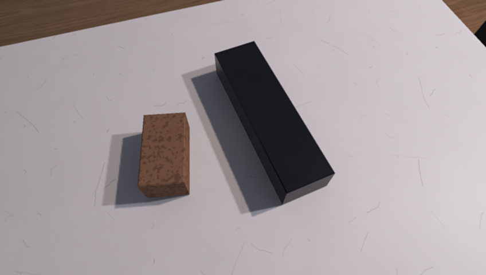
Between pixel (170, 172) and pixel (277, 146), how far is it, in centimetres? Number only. 8.1
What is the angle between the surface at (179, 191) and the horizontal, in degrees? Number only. 90
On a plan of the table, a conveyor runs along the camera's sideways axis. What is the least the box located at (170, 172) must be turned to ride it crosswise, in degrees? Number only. 5
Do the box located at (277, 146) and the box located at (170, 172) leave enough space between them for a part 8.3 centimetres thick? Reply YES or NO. NO
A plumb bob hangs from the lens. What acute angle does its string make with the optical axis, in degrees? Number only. 29
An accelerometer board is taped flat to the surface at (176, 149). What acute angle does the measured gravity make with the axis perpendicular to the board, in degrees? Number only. 0
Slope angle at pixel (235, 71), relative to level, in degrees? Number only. 0
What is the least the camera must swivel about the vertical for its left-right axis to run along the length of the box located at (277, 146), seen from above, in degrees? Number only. 67
